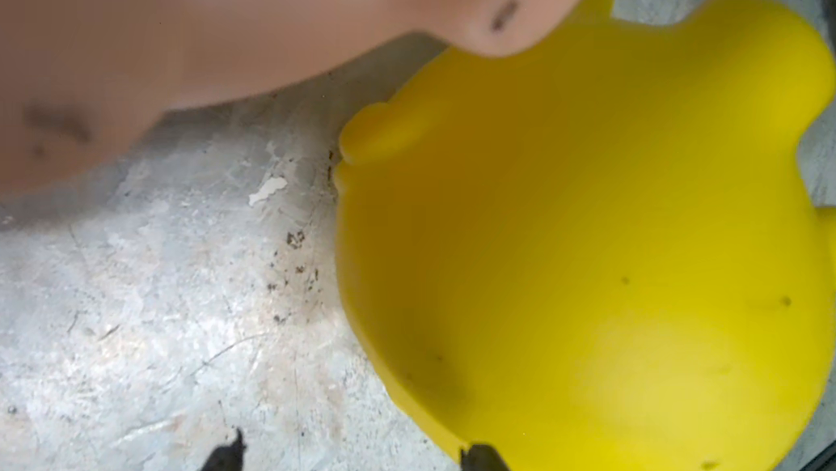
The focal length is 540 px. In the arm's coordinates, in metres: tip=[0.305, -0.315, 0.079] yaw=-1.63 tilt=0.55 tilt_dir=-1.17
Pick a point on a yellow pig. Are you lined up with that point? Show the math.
Yellow pig: at (594, 267)
Spot straight below the gripper: (233, 295)
Error right in the picture ≈ 0.040 m
Error up in the picture ≈ 0.031 m
Picture right, in the arm's axes = (cos(yaw), sin(yaw)) = (cos(-1.63), sin(-1.63)) = (-0.059, -0.998)
Picture up, in the arm's axes = (-sin(yaw), cos(yaw)) = (0.998, -0.059)
Move = error right × picture right + error up × picture up = 0.040 × (-0.059, -0.998) + 0.031 × (0.998, -0.059) = (0.029, -0.042) m
New position = tip + move = (0.305, -0.315) + (0.029, -0.042) = (0.334, -0.357) m
Length of the move = √(0.029² + (-0.042)²) = 0.051 m
Lined up (within 0.02 m)? 0.051 ≥ 0.02, so no
